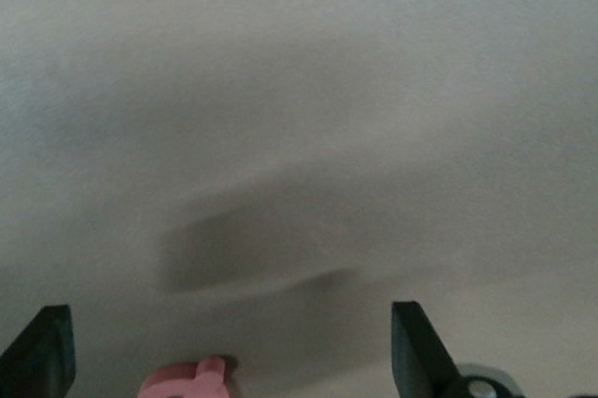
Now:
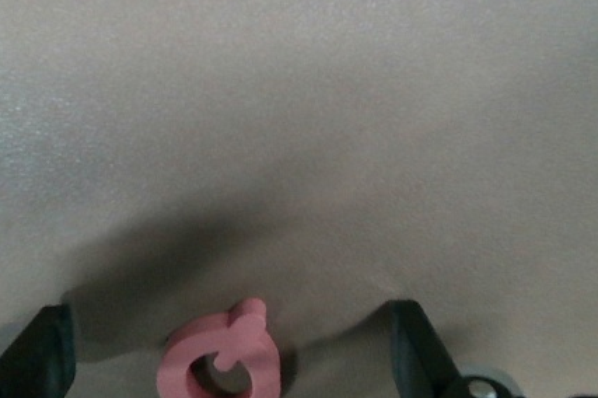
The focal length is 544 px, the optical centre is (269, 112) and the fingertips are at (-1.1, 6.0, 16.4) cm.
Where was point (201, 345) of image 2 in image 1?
[170, 389]
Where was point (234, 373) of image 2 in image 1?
out of view
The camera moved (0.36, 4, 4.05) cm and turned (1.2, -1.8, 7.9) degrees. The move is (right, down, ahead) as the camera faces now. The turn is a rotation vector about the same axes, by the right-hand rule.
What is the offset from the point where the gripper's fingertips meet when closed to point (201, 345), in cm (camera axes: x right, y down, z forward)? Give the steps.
Same point in image 1: (170, 389)
Lens distortion: small
Corrected for the turn = (170, 389) rotated by (-1.2, 1.8, -7.9) degrees = (226, 412)
Disparity in y = 412 - 345 = 67 px
Pixels from centre = 412 - 112 = 300 px
Depth = (focal length * move down - pixels from centre * move ahead) / disparity = (544 * 4 - 300 * 4.05) / 67 = (2176 - 1215) / 67 = 961 / 67 = 14.3 cm
Right of the camera = (x - centre x) * depth / focal length = (201 - 269) * 14.3 / 544 = -1.8 cm
Down from the camera = (y - centre y) * depth / focal length = (345 - 112) * 14.3 / 544 = 6.1 cm
From the fingertips = (right, down, depth) - fingertips = (-1.8, 6.1, 14.3) - (-1.1, 6.0, 16.4) = (-0.7, 0.1, -2.1) cm
If I closed now, would that point be between the fingertips? yes
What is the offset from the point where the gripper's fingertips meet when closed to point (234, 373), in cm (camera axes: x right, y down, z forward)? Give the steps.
Same point in image 1: out of view, so can't triangulate
Depth ~ 14.7 cm
Right of the camera = (x - centre x) * depth / focal length = (234 - 269) * 14.7 / 544 = -0.9 cm
Down from the camera = (y - centre y) * depth / focal length = (373 - 112) * 14.7 / 544 = 7.1 cm
From the fingertips = (right, down, depth) - fingertips = (-0.9, 7.1, 14.7) - (-1.1, 6.0, 16.4) = (0.2, 1.1, -1.7) cm
If I closed now, would that point be between the fingertips? yes
